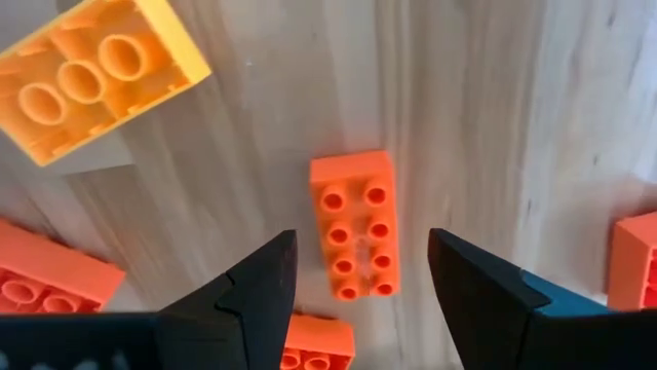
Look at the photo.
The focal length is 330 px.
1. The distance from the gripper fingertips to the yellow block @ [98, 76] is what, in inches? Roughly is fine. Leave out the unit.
4
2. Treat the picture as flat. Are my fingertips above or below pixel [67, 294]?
above
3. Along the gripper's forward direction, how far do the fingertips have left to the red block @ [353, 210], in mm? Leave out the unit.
23
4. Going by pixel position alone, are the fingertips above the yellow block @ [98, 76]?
no
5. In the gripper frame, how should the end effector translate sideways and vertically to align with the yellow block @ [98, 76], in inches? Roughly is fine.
3 to the left, then 2 up
